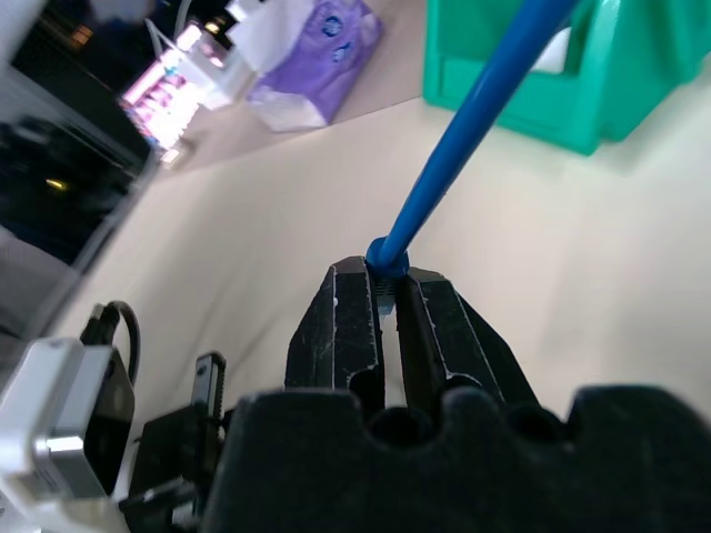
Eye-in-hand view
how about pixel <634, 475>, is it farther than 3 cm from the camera yes
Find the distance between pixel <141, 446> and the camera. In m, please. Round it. around 0.19 m
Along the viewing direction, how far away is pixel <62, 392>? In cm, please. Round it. around 13 cm
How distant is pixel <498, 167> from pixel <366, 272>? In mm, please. around 160 mm
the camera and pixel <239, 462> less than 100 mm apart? yes
